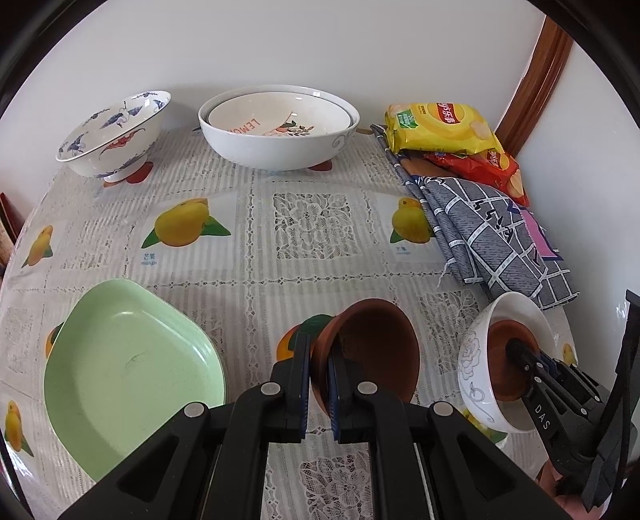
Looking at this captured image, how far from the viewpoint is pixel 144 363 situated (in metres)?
0.136

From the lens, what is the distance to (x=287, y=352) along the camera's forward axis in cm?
17.4

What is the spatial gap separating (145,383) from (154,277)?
93mm

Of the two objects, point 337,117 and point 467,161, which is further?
point 467,161

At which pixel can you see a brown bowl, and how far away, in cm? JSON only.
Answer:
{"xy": [376, 348], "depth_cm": 12.9}

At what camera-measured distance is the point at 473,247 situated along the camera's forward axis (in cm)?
20.7

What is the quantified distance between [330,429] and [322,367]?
0.086 metres

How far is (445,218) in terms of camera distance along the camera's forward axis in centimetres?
23.6

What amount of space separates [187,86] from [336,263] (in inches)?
14.42

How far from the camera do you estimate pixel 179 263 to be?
0.193 m

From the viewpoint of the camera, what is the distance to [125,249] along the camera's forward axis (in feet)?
0.614

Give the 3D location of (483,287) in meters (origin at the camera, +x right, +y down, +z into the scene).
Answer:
(0.187, 0.010, 0.230)

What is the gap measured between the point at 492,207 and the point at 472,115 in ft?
0.523

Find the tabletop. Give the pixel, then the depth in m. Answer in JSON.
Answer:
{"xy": [256, 248], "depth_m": 0.213}

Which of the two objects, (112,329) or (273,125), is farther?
(273,125)

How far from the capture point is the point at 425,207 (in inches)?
10.43

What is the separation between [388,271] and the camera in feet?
0.731

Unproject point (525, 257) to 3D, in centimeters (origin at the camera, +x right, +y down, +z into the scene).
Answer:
(28.2, -2.9, 24.3)

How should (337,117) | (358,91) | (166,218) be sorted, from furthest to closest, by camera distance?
1. (358,91)
2. (337,117)
3. (166,218)
